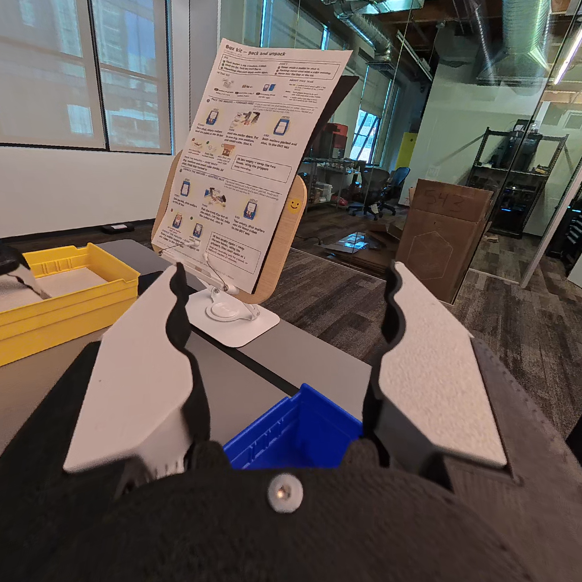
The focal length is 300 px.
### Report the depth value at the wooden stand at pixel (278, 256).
1.6 feet.

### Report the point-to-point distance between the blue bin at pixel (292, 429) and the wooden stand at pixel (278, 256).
0.9 feet.

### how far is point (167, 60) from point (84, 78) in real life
2.9 feet.

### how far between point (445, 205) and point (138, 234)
9.6 feet.

